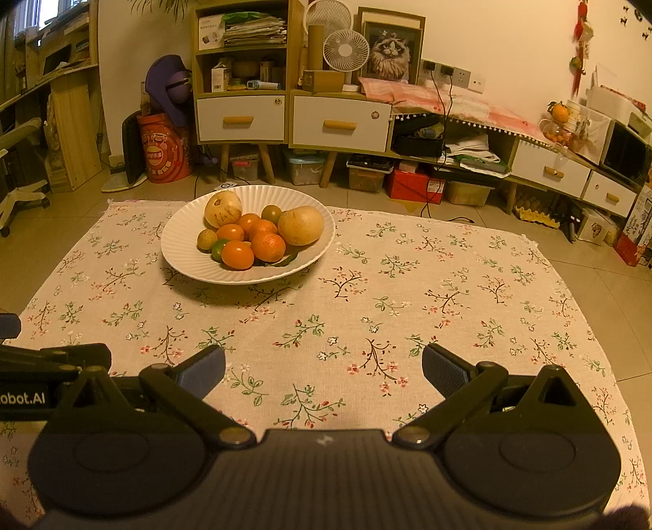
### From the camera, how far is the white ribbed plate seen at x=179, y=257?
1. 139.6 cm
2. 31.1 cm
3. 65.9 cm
2

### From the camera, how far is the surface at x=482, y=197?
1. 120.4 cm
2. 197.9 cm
1

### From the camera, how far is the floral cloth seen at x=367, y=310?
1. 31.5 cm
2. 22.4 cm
1

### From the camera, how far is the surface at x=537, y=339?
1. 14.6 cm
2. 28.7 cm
2

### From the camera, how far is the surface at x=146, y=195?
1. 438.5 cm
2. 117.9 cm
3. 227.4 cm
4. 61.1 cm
2

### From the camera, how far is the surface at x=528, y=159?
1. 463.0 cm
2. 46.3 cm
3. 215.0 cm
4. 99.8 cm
4

